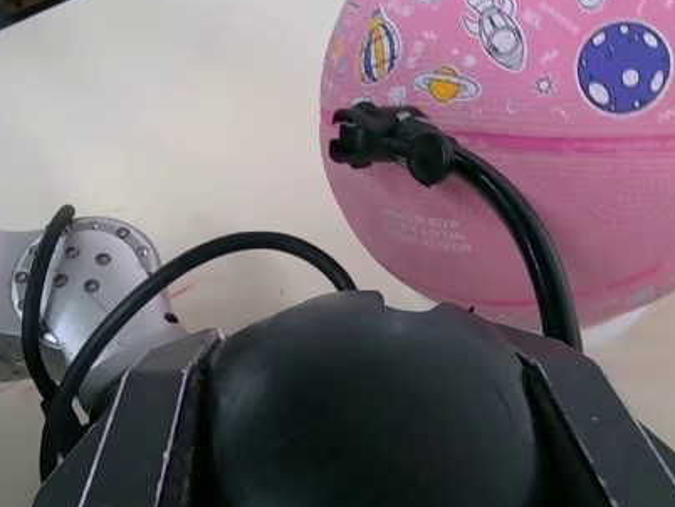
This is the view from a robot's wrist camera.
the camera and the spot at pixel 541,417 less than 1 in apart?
No.
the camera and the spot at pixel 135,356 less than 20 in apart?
Yes.
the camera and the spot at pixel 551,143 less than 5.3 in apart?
No.
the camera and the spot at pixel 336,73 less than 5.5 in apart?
No.
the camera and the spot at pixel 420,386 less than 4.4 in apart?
Yes.
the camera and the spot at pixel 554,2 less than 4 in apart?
No.
